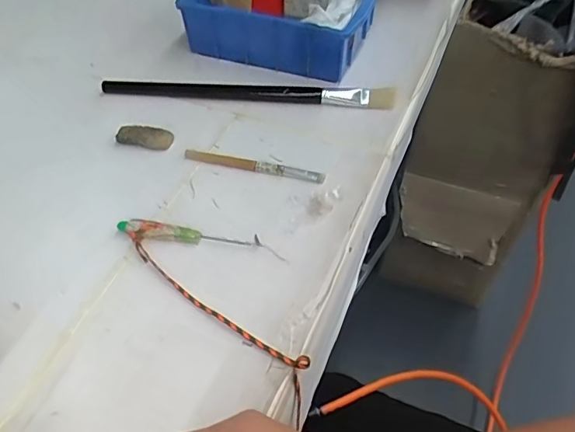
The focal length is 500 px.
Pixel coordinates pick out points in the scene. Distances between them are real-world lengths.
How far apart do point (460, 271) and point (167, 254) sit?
34.92 inches

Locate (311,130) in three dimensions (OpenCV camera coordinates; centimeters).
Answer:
(2.5, -8.6, 50.5)

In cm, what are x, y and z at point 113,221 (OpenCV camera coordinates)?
(-14.3, 0.5, 41.3)

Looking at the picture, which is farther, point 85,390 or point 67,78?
point 67,78

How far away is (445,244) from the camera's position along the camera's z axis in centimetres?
103.1

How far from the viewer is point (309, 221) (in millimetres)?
411

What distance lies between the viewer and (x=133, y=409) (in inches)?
12.59

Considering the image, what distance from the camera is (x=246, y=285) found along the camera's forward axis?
37.0 cm

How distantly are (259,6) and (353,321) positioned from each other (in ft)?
3.149

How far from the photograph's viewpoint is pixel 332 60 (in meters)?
0.531

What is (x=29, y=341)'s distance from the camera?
0.350m

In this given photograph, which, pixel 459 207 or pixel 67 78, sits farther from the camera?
pixel 459 207

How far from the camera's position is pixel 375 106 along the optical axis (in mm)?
508

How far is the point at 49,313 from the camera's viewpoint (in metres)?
0.362

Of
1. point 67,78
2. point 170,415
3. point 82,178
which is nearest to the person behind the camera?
point 170,415

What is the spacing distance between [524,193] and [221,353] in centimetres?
76.0

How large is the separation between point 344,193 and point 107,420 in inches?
9.61

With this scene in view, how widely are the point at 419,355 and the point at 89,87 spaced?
114.5cm

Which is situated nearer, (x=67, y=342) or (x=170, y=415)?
(x=170, y=415)

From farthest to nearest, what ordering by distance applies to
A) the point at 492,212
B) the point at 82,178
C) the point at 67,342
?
the point at 492,212 → the point at 82,178 → the point at 67,342

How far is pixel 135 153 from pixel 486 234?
0.787 metres

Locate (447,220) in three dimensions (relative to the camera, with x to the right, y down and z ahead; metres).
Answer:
(0.325, 0.009, 1.021)

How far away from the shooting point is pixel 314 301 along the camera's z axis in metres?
0.356
